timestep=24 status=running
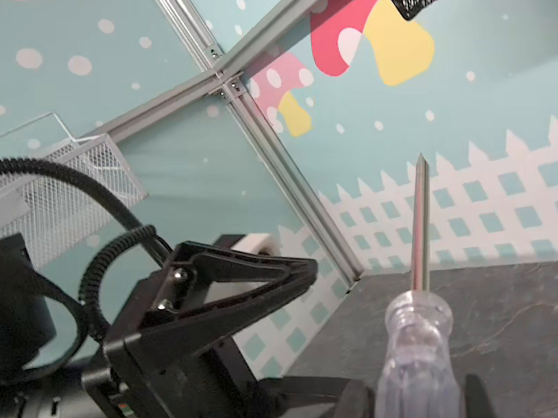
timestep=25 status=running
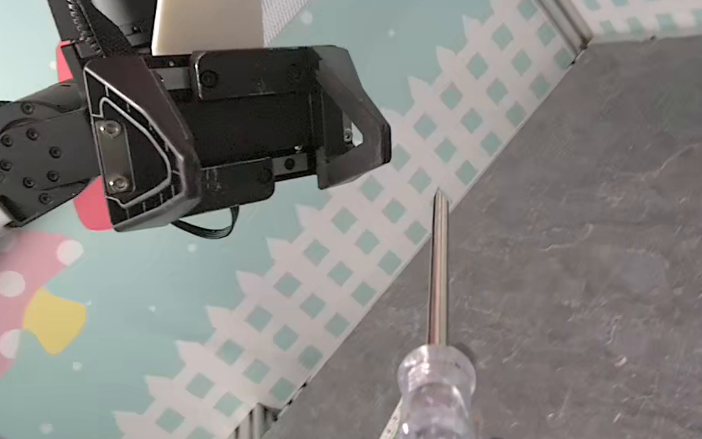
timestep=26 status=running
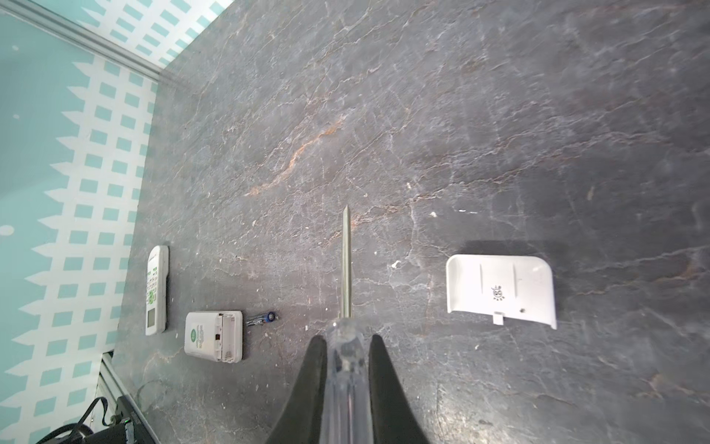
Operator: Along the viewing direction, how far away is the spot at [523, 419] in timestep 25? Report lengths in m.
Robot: roughly 0.411m
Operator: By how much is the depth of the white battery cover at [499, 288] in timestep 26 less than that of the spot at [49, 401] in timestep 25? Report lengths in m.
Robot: 0.644m
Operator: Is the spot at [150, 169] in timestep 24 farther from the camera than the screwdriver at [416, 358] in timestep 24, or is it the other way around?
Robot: the spot at [150, 169] in timestep 24
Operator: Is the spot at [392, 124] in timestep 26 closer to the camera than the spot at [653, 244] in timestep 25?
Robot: yep
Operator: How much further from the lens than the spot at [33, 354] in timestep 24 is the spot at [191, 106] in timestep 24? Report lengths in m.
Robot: roughly 0.537m
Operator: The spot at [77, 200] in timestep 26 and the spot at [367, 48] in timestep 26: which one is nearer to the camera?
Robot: the spot at [367, 48] in timestep 26
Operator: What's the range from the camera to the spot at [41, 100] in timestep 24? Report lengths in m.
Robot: roughly 0.740m
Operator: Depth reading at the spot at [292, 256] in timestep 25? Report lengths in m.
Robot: roughly 0.801m
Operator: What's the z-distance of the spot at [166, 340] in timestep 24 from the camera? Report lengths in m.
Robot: roughly 0.227m
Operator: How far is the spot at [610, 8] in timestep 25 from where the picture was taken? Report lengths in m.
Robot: roughly 0.686m
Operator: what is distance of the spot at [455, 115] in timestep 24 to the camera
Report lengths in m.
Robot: roughly 0.545m
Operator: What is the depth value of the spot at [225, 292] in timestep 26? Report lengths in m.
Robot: roughly 0.339m
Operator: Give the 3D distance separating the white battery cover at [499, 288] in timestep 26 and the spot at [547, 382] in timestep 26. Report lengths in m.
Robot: roughly 0.051m
